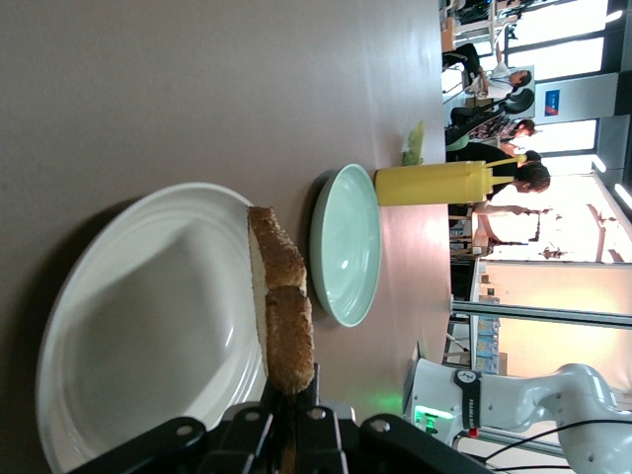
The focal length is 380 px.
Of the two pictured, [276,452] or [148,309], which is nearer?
[276,452]

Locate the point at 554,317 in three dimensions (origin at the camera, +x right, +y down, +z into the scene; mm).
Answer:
(922, 299, 1486)

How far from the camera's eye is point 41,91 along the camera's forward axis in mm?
181

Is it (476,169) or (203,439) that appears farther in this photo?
(476,169)

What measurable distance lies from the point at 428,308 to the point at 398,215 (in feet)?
1.45

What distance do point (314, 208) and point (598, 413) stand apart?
0.73m

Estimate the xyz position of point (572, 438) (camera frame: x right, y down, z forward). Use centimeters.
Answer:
(48.8, 38.1, 73.1)

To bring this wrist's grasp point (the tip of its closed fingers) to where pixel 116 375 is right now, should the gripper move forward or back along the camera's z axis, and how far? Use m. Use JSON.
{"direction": "forward", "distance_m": 0.035}

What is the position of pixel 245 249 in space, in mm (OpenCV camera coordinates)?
(-59, 7, 308)

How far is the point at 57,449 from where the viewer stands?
0.564 ft

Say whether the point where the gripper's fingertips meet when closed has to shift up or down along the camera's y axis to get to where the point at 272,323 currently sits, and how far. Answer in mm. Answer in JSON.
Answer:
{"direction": "up", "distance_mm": 33}

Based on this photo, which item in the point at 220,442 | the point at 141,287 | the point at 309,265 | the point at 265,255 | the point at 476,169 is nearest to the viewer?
the point at 220,442

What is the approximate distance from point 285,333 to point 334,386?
398mm

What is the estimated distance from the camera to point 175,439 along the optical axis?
10.5 centimetres

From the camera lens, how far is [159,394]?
0.734ft

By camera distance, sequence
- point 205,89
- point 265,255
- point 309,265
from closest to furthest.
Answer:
point 265,255 → point 205,89 → point 309,265

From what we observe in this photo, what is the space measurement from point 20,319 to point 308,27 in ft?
1.29

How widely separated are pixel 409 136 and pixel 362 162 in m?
0.33

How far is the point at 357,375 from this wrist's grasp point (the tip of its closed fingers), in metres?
0.44

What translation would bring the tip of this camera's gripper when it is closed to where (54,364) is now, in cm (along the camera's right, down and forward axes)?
(-11.0, -0.6, 0.9)

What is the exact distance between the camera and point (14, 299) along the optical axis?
0.17 m

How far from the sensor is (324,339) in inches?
18.42

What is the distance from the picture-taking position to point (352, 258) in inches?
21.11

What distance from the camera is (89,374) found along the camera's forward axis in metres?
0.19

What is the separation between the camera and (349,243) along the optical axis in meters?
0.53

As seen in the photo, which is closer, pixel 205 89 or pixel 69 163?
pixel 69 163

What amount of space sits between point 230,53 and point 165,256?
6.88 inches
